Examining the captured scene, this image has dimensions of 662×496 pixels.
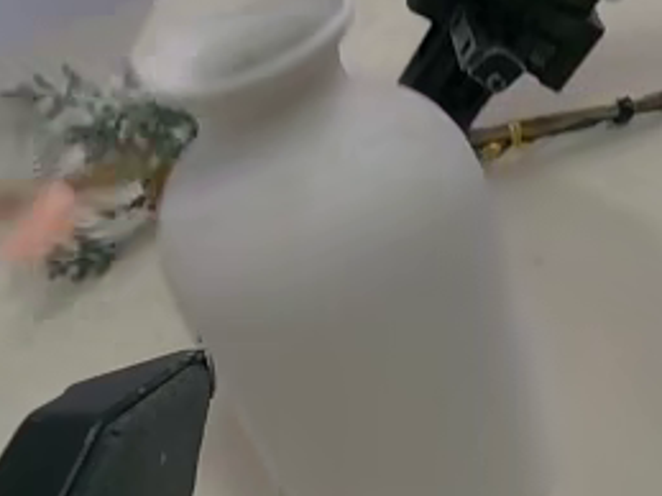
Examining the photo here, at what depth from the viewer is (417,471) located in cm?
22.9

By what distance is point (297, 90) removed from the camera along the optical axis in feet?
0.65

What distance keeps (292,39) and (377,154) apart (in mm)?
31

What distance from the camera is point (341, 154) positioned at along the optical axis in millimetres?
200

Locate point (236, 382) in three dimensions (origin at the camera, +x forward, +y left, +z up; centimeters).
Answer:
(22.5, 2.0, -3.0)

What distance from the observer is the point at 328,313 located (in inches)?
8.05

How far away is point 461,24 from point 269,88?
169 millimetres

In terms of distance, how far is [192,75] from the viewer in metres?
0.21

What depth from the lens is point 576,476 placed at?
267 mm

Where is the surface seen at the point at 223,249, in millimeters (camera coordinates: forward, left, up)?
(205, 21, 0)

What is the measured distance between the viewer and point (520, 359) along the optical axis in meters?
0.24

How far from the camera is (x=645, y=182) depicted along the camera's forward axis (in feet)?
1.19

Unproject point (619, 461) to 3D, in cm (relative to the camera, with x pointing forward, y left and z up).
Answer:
(26.6, -7.9, -5.8)

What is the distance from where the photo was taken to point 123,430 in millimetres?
81
